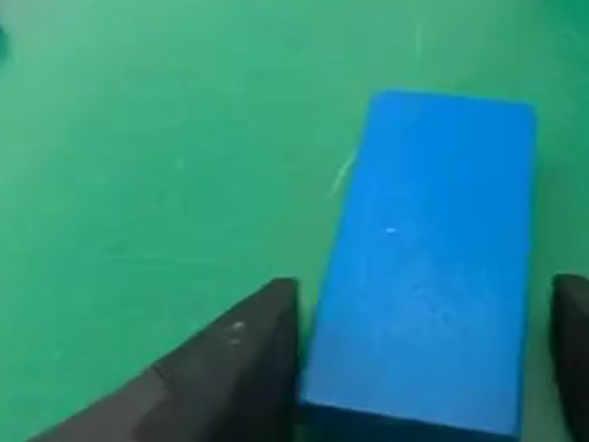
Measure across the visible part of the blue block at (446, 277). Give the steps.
Real size ≈ 2.8 cm
Endpoints: (330, 263), (525, 287)
Apparent size = √((525 - 330)² + (287 - 263)²) = 196 px
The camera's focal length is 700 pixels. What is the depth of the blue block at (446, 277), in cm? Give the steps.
Depth = focal length × real size / apparent size = 700 × 2.8 / 196 = 10.0 cm
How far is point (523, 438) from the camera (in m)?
0.100
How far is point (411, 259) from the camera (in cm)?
10.2
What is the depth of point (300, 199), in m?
0.127
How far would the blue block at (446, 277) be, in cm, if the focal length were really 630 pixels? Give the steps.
Depth = focal length × real size / apparent size = 630 × 2.8 / 196 = 9.0 cm
